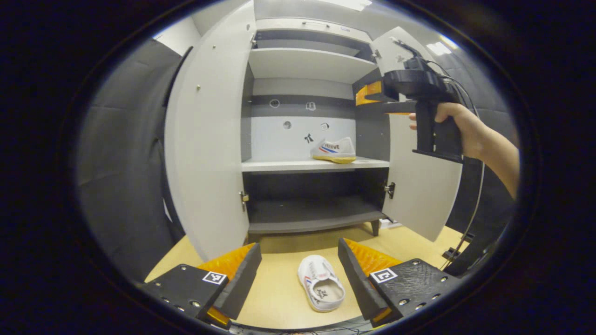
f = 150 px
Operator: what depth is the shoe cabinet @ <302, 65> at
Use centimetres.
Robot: 49.0
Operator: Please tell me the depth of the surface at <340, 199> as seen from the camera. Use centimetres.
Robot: 62.3
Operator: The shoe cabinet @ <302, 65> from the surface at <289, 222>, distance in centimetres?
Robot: 70.1
